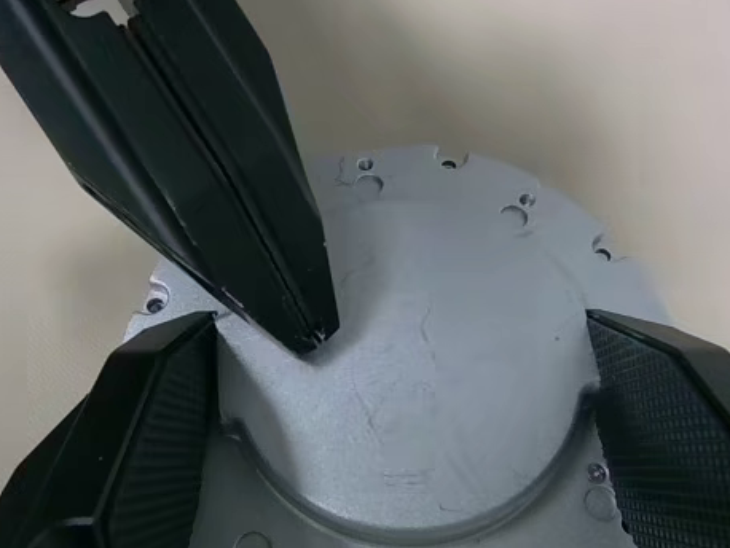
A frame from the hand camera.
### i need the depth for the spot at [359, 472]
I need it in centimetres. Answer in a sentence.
The camera is separated from the spot at [359, 472] by 8.7 cm.

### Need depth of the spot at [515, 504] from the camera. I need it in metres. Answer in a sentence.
Measured from the camera, the spot at [515, 504] is 0.087 m away.

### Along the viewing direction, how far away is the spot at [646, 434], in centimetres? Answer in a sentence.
The distance between the lens and the spot at [646, 434] is 8.0 cm.

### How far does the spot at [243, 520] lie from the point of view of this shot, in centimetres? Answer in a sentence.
The spot at [243, 520] is at a depth of 8.6 cm.

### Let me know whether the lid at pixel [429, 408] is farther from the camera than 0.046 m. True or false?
true

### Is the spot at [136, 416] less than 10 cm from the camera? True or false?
true

